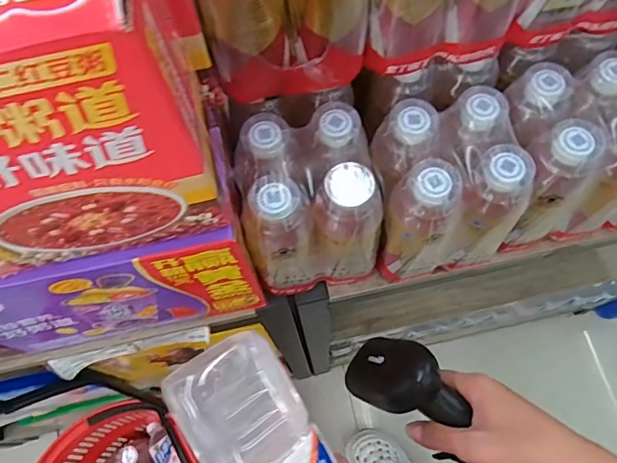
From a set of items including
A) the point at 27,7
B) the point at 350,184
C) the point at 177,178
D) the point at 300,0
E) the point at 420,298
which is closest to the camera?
the point at 27,7

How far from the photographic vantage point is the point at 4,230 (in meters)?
0.310

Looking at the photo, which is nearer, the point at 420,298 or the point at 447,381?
the point at 447,381

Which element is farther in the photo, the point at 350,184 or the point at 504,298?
the point at 504,298

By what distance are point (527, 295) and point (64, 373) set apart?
0.829 m

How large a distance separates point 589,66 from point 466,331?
0.853 m

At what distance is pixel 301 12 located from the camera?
0.369m

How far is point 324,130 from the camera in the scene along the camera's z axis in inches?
17.10

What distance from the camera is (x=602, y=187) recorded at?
18.32 inches

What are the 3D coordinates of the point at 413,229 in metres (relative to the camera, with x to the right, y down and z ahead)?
(0.095, -0.002, 0.441)

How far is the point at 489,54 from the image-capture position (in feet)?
1.465

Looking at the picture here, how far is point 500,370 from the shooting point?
168.7 centimetres

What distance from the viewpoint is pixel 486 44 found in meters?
0.436

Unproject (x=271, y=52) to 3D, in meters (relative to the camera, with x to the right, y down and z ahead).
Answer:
(-0.030, -0.144, 0.389)

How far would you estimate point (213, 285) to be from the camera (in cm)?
46.4

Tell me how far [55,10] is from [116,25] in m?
0.024

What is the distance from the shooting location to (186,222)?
1.153 feet

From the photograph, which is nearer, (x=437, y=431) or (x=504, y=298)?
(x=437, y=431)

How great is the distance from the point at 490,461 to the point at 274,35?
0.360 m

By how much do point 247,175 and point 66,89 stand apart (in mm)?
226

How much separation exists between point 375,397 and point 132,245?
0.786 ft

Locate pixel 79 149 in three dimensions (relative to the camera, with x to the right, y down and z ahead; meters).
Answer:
(-0.118, -0.042, 0.248)

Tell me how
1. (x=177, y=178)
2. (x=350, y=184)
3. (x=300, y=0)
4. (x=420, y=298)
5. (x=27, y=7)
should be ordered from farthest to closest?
(x=420, y=298)
(x=350, y=184)
(x=300, y=0)
(x=177, y=178)
(x=27, y=7)
